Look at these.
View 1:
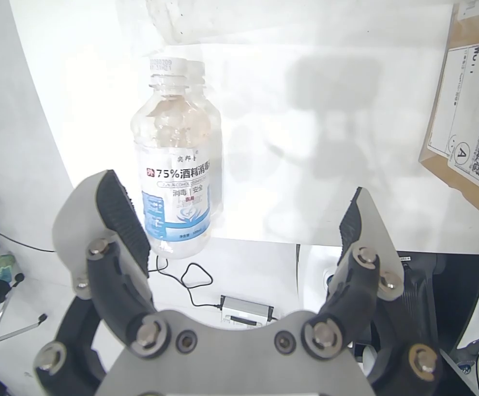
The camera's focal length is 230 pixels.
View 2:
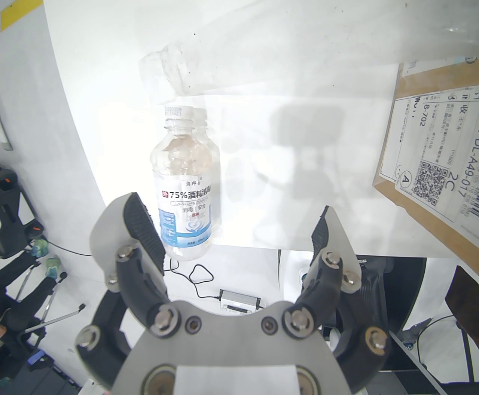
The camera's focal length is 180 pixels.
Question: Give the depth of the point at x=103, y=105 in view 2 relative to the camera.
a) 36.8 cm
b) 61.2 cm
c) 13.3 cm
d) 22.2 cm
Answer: d

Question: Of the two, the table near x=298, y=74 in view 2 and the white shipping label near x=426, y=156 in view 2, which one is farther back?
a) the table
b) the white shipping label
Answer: a

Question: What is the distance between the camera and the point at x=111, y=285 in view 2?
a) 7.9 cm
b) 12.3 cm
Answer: a

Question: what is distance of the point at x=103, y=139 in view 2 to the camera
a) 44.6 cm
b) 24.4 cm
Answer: b

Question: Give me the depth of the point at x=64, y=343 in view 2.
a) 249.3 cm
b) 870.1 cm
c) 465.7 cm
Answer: a

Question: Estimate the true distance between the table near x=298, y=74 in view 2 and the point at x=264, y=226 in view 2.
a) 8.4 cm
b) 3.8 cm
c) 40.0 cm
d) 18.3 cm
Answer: d

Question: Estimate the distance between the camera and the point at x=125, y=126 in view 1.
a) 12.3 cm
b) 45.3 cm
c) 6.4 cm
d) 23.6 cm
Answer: d

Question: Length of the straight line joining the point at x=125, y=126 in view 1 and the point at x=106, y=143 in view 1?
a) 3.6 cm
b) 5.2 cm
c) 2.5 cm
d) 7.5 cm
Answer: a

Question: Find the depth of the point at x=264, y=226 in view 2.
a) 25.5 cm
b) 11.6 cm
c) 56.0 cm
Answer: a

